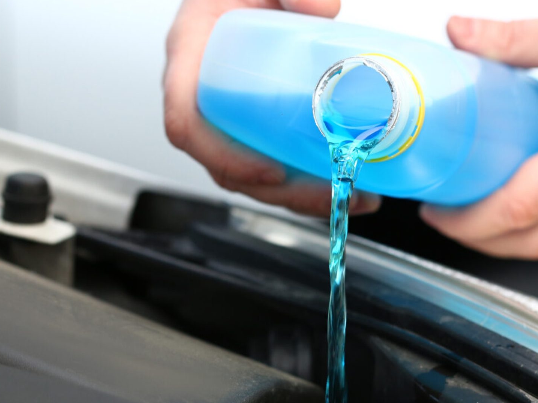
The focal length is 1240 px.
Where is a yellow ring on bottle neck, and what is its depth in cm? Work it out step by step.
Position in the image: (420, 113)
Opposite edges: (397, 58), (406, 150)
Span in pixels = sqrt((406 - 397)^2 + (150 - 58)^2) = 92 px
Physical span ≈ 4.3 cm
Depth = focal length * physical span / span in pixels = 1240 * 4.3 / 92 = 58.0 cm
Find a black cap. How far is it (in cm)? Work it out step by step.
Position in the image: (25, 199)
Opposite edges: (20, 222), (31, 173)
Span in pixels = sqrt((31 - 20)^2 + (222 - 173)^2) = 50 px
Physical span ≈ 2.9 cm
Depth = focal length * physical span / span in pixels = 1240 * 2.9 / 50 = 71.9 cm
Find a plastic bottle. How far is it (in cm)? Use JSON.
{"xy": [371, 90], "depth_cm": 60.8}
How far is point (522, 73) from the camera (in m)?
0.727
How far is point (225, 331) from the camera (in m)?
0.683
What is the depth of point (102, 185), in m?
0.830
